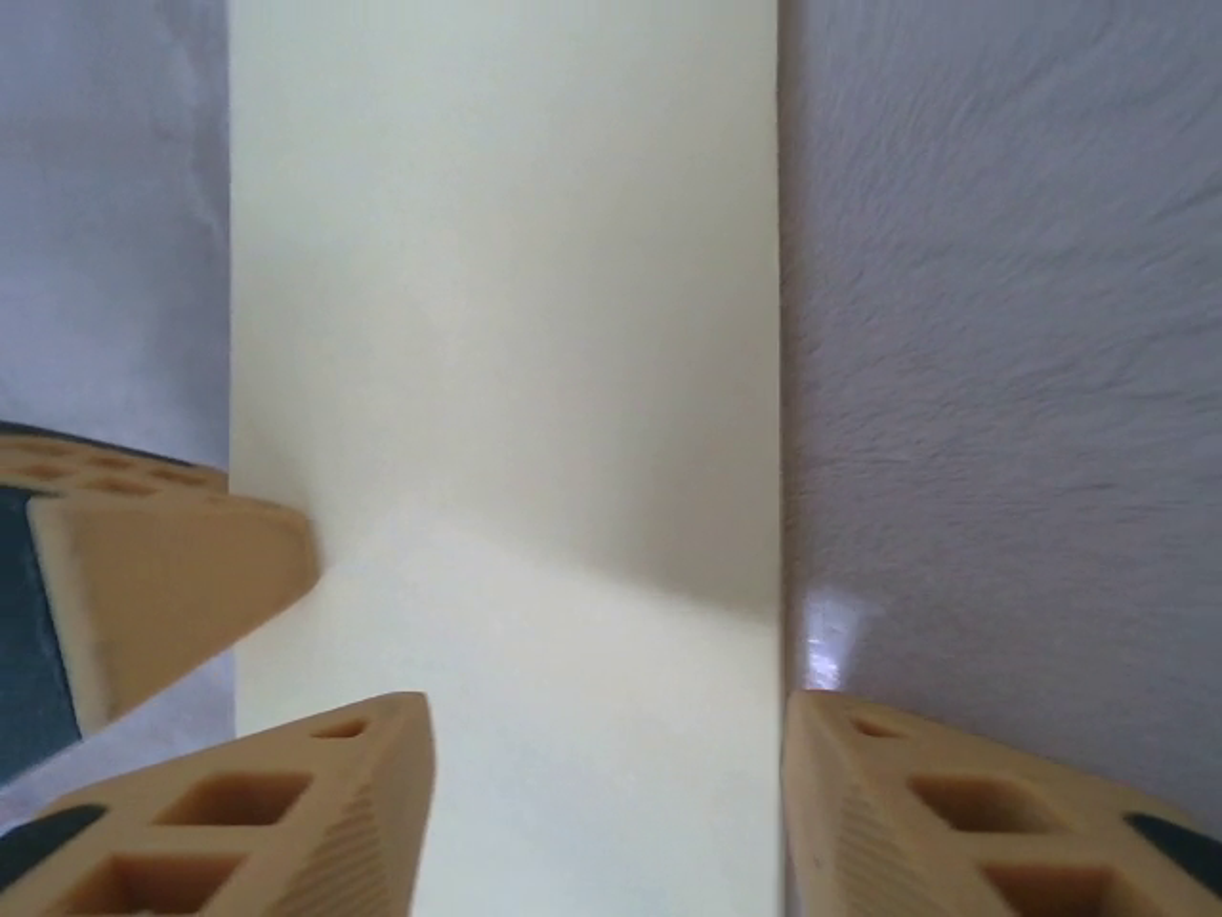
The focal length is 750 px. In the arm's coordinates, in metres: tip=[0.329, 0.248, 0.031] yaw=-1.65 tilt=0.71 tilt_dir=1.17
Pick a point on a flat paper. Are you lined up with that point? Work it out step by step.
Flat paper: pixel (505, 344)
Spot straight below the gripper: (695, 664)
Offset right in the picture ≈ -0.034 m
Offset up in the picture ≈ 0.043 m
Picture right, in the arm's axes = (cos(yaw), sin(yaw)) = (cos(-1.65), sin(-1.65)) = (-0.079, -0.997)
Picture up, in the arm's axes = (-sin(yaw), cos(yaw)) = (0.997, -0.079)
Move = offset right * picture right + offset up * picture up = -0.034 * (-0.079, -0.997) + 0.043 * (0.997, -0.079) = (0.046, 0.031) m
New position = tip + move = (0.329, 0.248) + (0.046, 0.031) = (0.375, 0.279) m
Length of the move = sqrt(0.046^2 + 0.031^2) = 0.055 m
Lined up (within 0.02 m)? 0.055 >= 0.02, so no
